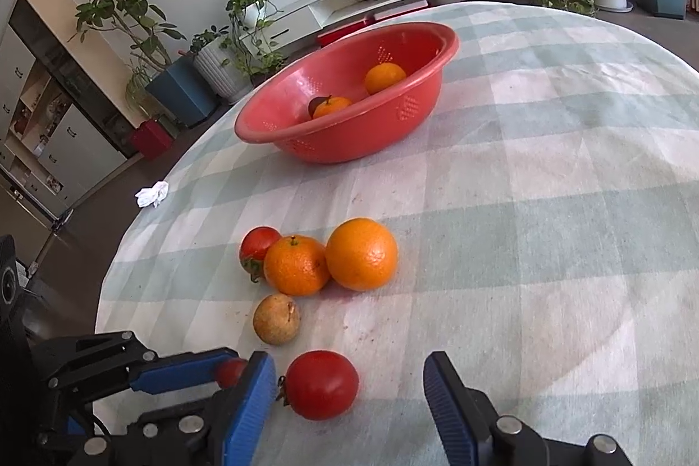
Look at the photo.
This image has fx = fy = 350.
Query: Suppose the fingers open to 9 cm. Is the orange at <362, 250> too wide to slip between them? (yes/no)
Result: no
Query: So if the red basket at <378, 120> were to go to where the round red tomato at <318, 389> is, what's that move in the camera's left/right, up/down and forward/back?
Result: 3.2 cm to the left, then 14.5 cm down, then 6.7 cm back
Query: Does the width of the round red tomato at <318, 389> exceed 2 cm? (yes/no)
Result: yes
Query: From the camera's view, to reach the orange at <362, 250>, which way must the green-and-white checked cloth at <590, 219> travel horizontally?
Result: left
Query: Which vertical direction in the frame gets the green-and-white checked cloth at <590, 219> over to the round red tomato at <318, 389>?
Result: down
